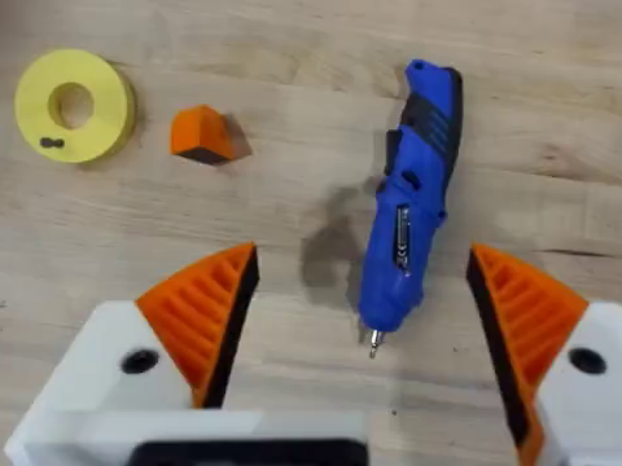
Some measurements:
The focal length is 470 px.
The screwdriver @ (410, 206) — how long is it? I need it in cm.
Best guess, 20.1 cm.
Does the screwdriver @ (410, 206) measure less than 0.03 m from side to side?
no
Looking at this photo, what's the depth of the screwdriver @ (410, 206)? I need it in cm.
Its depth is about 34.6 cm.
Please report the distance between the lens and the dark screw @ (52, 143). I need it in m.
Estimated at 0.365 m.
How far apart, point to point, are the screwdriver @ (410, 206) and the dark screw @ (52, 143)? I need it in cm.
It comes to 27.8 cm.
